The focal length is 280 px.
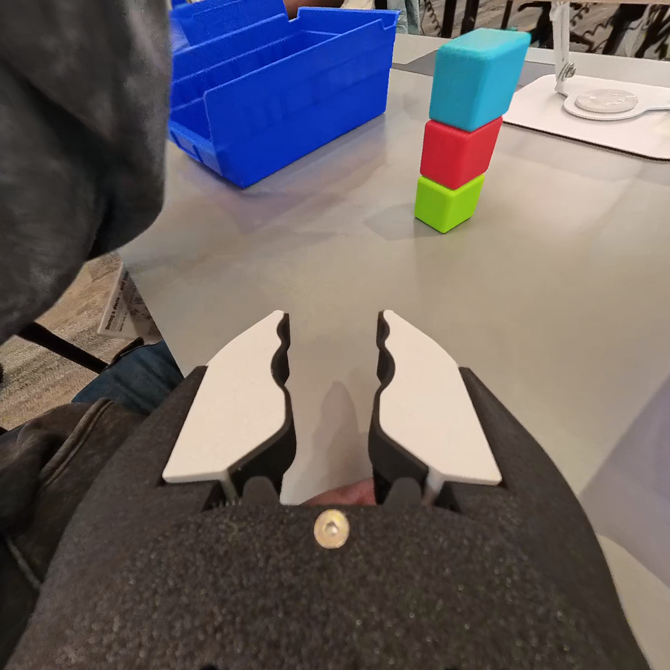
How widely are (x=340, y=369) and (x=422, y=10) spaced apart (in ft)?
12.803

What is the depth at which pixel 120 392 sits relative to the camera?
0.367 metres

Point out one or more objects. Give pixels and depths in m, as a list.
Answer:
- teal cube (475, 77): 0.177 m
- blue bin (275, 90): 0.311 m
- red cube (458, 154): 0.213 m
- green cube (447, 203): 0.243 m
- grey table (326, 275): 0.261 m

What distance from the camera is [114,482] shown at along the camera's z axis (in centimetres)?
6.0

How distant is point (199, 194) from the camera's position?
14.70 inches

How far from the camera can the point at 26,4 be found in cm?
12.1

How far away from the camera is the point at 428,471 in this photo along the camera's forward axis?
63 millimetres

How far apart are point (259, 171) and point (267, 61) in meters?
0.251

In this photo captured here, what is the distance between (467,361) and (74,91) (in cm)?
27.4

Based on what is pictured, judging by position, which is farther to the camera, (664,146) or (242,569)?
(664,146)

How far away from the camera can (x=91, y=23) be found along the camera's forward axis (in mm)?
135

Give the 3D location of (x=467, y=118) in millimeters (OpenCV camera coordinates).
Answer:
(92, -150, 194)

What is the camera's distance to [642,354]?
0.183m

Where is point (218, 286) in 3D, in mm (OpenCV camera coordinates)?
(-113, -47, 272)

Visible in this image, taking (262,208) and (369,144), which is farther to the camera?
(369,144)

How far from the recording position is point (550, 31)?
197.5cm

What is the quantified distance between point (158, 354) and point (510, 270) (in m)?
0.442

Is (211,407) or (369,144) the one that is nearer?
(211,407)
